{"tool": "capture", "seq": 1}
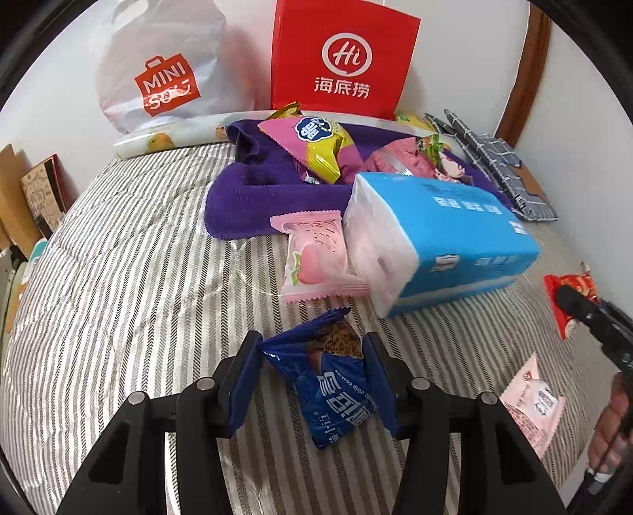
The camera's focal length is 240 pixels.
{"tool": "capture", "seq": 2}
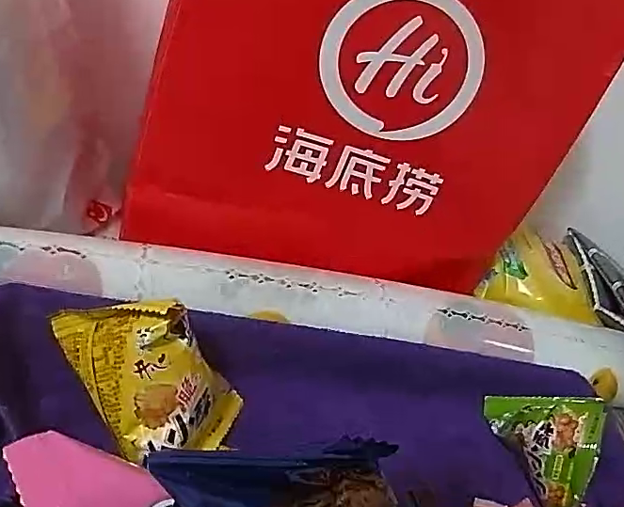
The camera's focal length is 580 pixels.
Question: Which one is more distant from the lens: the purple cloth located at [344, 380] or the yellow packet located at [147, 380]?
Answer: The purple cloth

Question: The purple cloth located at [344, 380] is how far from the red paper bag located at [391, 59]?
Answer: 15.8 cm

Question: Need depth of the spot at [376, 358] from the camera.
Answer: 27.8 cm

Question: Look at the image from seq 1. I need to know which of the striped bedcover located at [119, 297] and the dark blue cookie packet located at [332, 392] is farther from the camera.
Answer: The striped bedcover

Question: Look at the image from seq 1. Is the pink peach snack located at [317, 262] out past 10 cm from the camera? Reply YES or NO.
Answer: YES

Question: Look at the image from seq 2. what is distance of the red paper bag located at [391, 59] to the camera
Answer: 26.8 cm

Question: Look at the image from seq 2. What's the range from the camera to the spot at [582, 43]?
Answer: 26.7 cm

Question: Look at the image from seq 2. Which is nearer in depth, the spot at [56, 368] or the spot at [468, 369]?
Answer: The spot at [56, 368]

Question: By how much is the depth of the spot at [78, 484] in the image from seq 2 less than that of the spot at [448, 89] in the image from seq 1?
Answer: 26.7 cm

